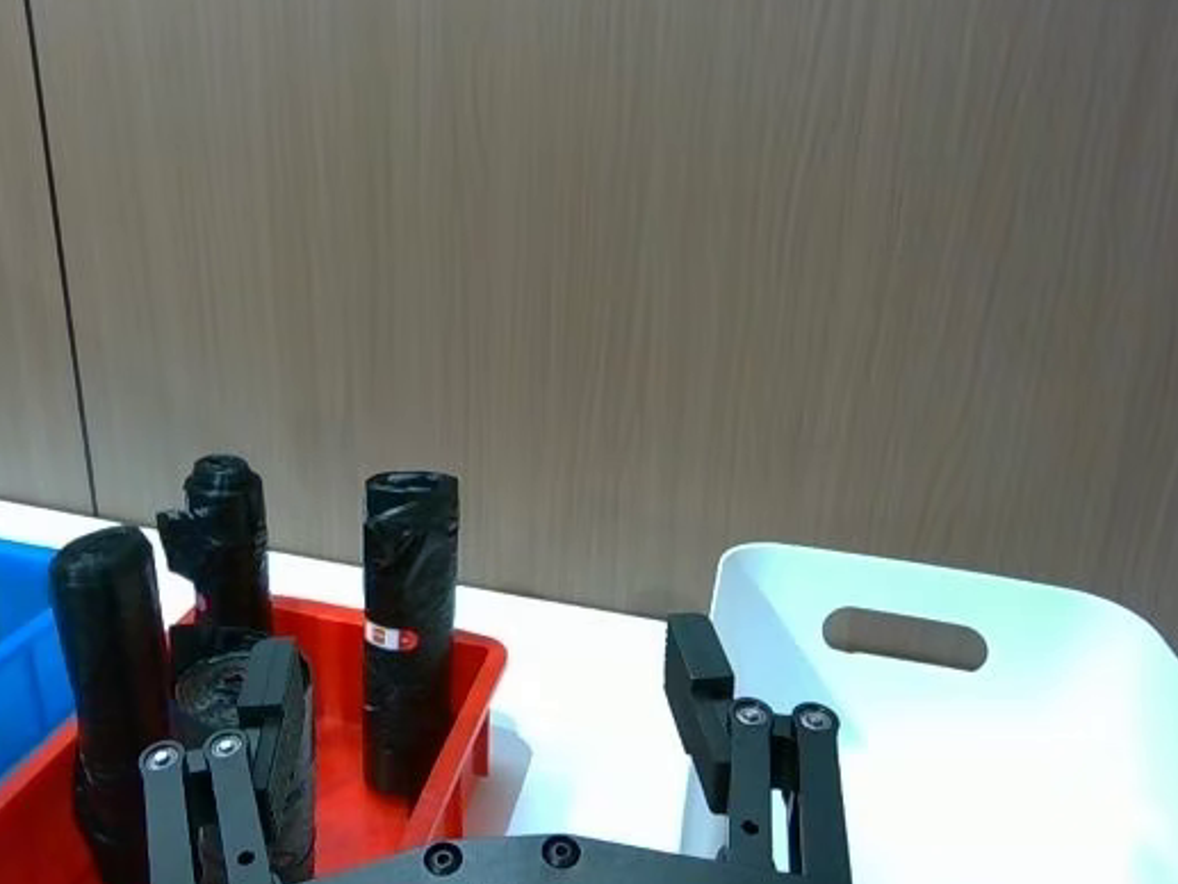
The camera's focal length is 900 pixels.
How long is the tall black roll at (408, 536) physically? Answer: 0.16 metres.
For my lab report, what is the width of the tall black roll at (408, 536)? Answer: 0.04 metres.
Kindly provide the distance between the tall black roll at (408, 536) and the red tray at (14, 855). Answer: 0.21 metres.
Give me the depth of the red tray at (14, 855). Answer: 0.36 metres.
